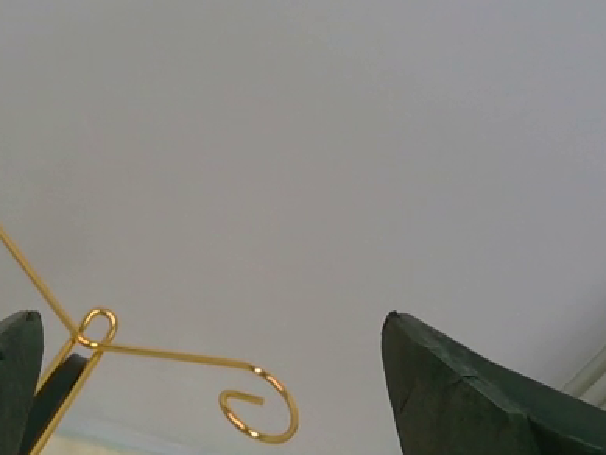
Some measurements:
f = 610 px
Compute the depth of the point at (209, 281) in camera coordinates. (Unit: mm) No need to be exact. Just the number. 538
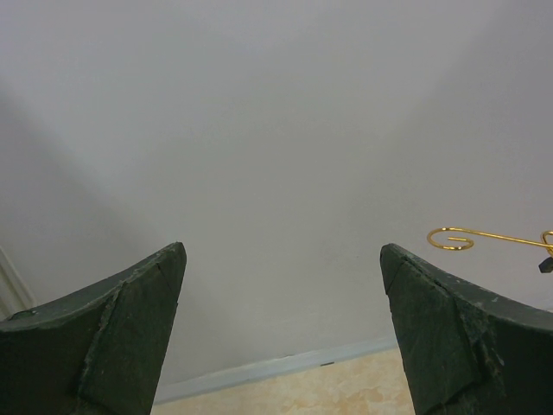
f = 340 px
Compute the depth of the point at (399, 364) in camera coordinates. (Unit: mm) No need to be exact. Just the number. 588
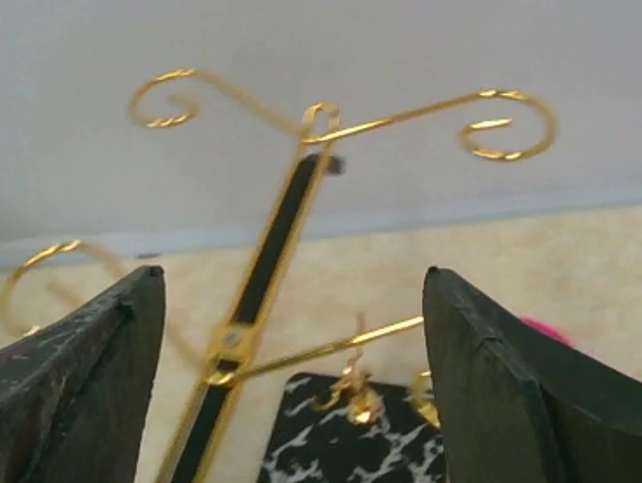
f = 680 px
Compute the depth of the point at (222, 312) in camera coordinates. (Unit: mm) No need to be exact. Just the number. 660
